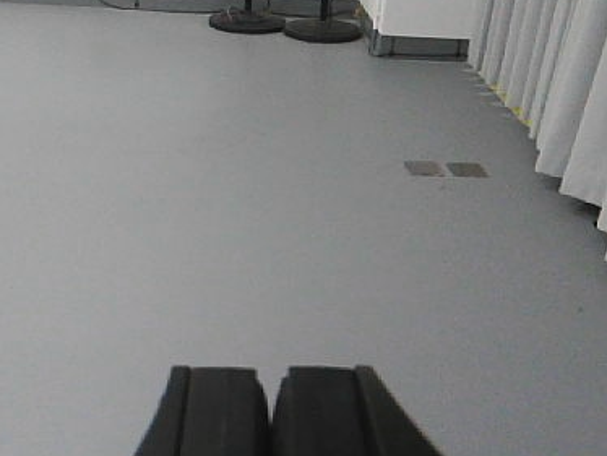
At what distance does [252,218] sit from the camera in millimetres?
2129

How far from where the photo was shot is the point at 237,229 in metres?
2.068

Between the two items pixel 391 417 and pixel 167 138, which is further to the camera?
pixel 167 138

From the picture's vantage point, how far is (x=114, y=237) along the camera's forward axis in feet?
6.534

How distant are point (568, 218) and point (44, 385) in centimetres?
146.6

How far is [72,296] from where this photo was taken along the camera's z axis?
174.5 centimetres

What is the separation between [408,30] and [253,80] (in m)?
0.802

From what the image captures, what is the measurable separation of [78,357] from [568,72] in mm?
1515

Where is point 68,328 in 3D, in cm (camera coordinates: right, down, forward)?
(-48.1, 20.7, 163.6)

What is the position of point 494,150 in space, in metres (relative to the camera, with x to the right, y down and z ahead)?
(0.629, -0.259, 2.685)

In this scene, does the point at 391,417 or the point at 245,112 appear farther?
the point at 245,112

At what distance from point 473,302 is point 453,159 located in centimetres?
84.5

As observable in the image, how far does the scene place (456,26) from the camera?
3.571 m

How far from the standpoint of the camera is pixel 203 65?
336.9 centimetres

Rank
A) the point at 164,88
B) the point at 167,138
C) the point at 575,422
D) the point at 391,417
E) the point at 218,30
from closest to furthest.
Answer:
the point at 391,417 < the point at 575,422 < the point at 167,138 < the point at 164,88 < the point at 218,30

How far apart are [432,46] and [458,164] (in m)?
1.226

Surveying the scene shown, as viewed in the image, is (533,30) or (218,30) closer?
(533,30)

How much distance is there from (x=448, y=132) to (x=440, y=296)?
108.7cm

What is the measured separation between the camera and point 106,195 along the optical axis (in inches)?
86.68

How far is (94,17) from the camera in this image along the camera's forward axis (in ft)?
13.108

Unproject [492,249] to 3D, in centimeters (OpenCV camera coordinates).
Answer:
(47.9, 5.3, 206.8)

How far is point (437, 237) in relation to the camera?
82.80 inches

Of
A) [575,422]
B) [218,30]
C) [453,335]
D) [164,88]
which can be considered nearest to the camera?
[575,422]
